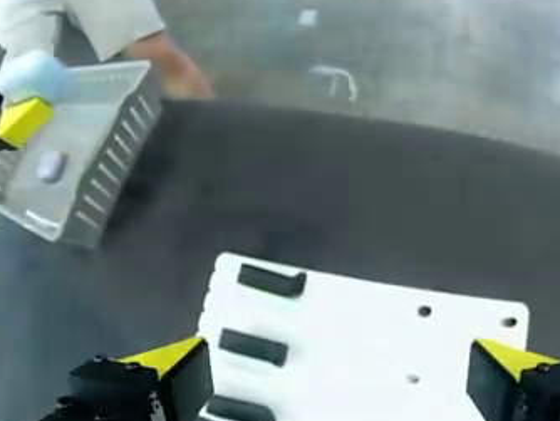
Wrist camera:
Prompt: The spot at (393,218) is how far from the camera?
a. 18.1 inches
b. 12.7 inches
Response: b. 12.7 inches

Prompt: Find the depth of the spot at (191,113).
a. 17.4 inches
b. 8.2 inches
c. 1.8 inches
d. 3.9 inches
Response: a. 17.4 inches

Prompt: How far is the spot at (512,242) from where the picture was taken?
a. 7.7 inches
b. 5.4 inches
c. 11.2 inches
d. 16.1 inches
Response: c. 11.2 inches

Prompt: nearer the camera? the spot at (555,25) or the spot at (544,260)
a. the spot at (544,260)
b. the spot at (555,25)
Response: a. the spot at (544,260)

